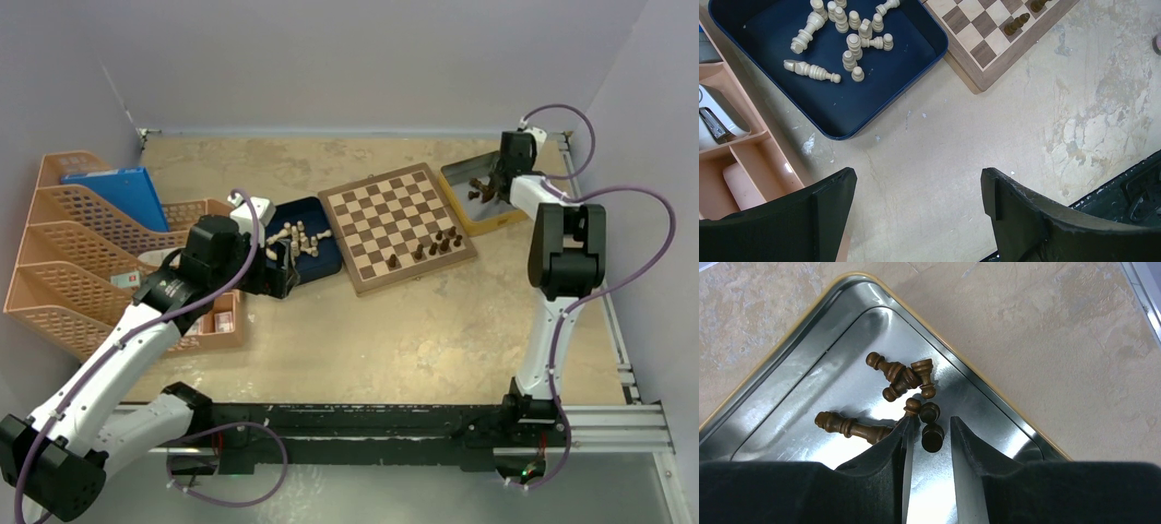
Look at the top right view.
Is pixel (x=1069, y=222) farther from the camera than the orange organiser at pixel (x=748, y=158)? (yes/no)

no

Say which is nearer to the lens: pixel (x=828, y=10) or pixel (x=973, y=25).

pixel (x=828, y=10)

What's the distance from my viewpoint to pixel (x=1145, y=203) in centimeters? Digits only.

41.9

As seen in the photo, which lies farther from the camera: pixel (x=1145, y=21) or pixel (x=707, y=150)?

pixel (x=1145, y=21)

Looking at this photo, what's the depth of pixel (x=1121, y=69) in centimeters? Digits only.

43.2

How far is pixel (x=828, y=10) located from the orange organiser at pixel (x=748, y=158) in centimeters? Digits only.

18.7

